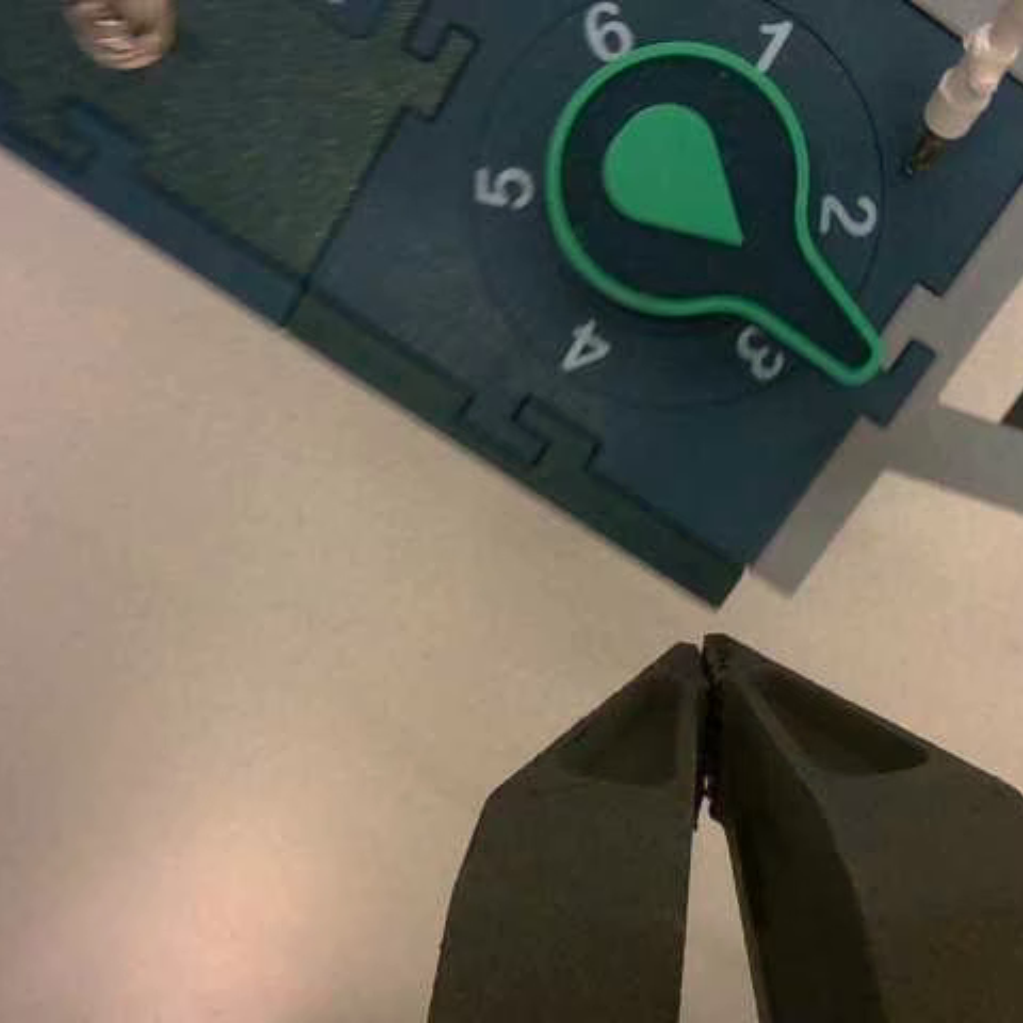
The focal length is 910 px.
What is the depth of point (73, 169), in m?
0.165
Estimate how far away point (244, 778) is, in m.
0.286
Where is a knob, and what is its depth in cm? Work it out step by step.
Location: (680, 184)
Edge pixels: (584, 277), (806, 195)
Size in pixels = sqrt((806 - 584)^2 + (277 - 195)^2) = 237 px
Real size ≈ 3.7 cm
Distance from the camera = focal length * real size / size in pixels = 910 * 3.7 / 237 = 14.2 cm
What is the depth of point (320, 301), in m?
0.167
